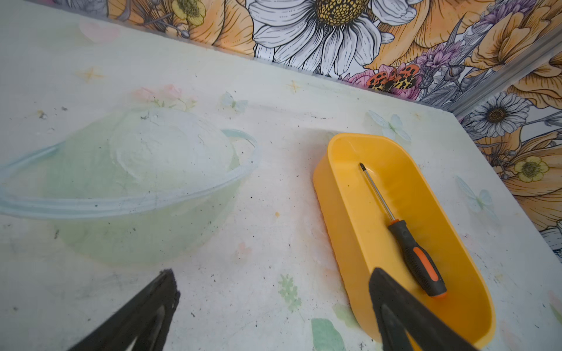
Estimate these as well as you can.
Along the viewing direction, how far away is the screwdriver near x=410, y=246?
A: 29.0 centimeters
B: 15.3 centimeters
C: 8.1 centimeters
A
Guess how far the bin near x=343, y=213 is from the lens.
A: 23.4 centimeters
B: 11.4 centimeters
A
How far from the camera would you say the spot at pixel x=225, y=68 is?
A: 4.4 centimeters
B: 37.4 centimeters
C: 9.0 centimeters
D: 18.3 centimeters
B
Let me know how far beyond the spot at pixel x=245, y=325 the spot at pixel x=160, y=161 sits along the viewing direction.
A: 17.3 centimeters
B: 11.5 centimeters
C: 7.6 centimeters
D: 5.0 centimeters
D
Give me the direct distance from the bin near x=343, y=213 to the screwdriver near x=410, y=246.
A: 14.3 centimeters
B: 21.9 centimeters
A
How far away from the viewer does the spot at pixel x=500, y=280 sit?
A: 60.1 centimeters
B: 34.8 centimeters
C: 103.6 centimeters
B
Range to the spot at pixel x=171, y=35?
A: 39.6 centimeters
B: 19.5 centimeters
A
